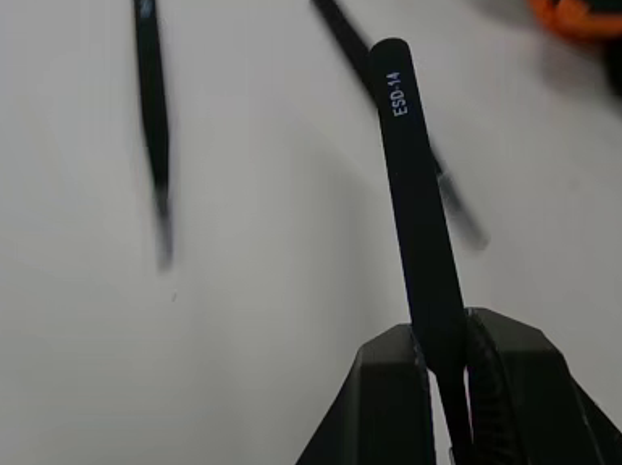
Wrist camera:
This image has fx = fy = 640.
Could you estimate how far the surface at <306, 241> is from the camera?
Estimated at 15.3 cm.
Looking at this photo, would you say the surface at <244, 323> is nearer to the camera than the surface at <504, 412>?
No
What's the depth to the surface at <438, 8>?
It's 21.3 cm away.
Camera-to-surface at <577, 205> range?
Roughly 15.6 cm.
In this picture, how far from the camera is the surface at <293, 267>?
Maybe 14.8 cm.
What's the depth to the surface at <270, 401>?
About 12.6 cm from the camera.
